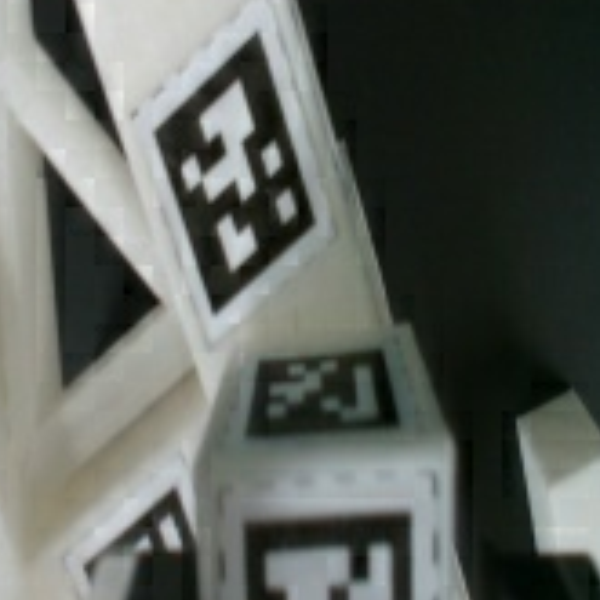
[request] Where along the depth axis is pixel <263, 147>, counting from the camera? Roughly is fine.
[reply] 91 mm
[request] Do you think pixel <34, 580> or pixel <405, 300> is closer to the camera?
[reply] pixel <34, 580>
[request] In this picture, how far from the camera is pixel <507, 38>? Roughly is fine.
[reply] 185 mm
